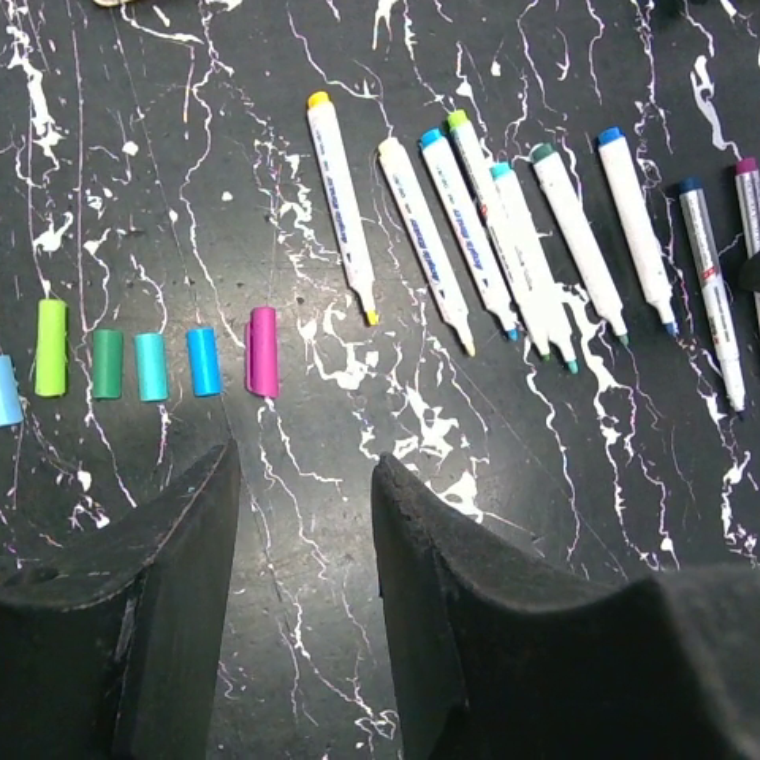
how far till the fingertips are even with the white pen at (x=393, y=157)
Roughly 7.6 inches.
Along the gripper's axis, how far is the blue cap at (x=203, y=357) ahead of the jaws?
Roughly 4.3 inches.
does the gripper's pointing line pass within 0.9 inches of the white pen at (x=393, y=157)
No.
Figure out whether the blue cap at (x=203, y=357) lies left or right of the hand.
Left.
